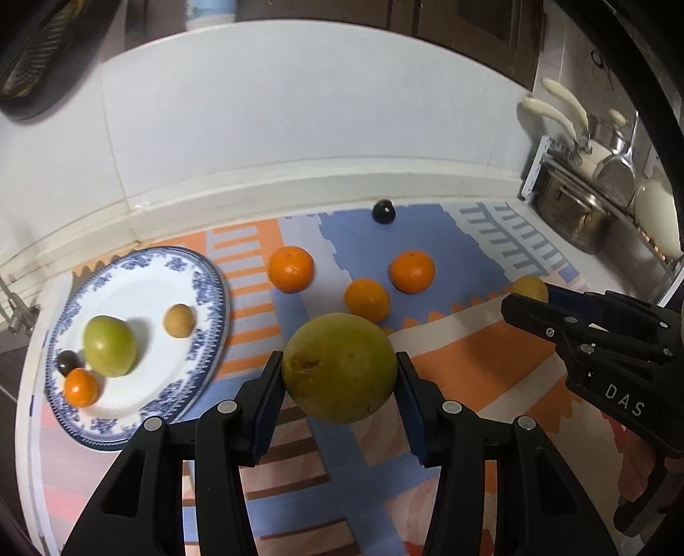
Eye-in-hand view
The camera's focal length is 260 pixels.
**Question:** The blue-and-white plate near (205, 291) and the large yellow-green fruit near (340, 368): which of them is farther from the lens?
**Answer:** blue-and-white plate

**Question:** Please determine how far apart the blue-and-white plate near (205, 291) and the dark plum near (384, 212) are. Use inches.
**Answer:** 8.5

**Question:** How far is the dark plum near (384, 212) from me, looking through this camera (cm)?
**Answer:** 30.1

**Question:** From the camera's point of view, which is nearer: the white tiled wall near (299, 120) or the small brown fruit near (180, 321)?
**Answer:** small brown fruit

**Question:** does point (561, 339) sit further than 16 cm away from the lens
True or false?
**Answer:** false

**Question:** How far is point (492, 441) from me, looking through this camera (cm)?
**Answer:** 6.1

